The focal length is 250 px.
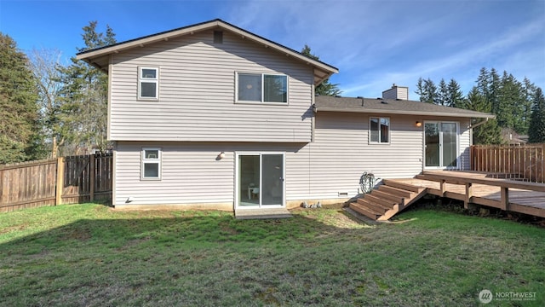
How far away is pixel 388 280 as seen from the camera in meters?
3.24

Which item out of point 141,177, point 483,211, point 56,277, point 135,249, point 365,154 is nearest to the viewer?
point 56,277

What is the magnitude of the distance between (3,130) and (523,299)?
24.6 m

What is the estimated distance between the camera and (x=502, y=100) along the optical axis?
48.0 metres

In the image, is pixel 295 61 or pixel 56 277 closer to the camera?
pixel 56 277

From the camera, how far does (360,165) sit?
1020cm

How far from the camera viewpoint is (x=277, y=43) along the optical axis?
8617mm

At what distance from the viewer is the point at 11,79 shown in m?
16.9

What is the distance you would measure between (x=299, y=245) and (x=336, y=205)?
486 cm

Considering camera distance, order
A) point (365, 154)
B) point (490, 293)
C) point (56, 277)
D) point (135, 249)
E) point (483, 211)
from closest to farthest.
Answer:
point (490, 293) → point (56, 277) → point (135, 249) → point (483, 211) → point (365, 154)

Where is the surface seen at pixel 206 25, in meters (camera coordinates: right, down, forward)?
(-2.21, -4.30, 8.29)

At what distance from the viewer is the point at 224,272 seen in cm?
364

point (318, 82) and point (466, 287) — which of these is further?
point (318, 82)

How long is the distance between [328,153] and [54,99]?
75.0 ft

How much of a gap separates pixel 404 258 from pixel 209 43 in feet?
27.4

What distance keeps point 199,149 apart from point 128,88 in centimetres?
298

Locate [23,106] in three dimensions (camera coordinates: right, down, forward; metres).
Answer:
(-17.39, -3.30, 17.27)

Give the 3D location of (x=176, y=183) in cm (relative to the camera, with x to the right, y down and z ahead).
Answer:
(-331, 104, 855)

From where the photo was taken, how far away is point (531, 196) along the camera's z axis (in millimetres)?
6504

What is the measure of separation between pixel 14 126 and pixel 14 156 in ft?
7.21

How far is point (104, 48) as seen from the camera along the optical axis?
7711 mm

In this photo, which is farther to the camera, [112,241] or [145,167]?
[145,167]

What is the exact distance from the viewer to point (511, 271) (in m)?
3.33
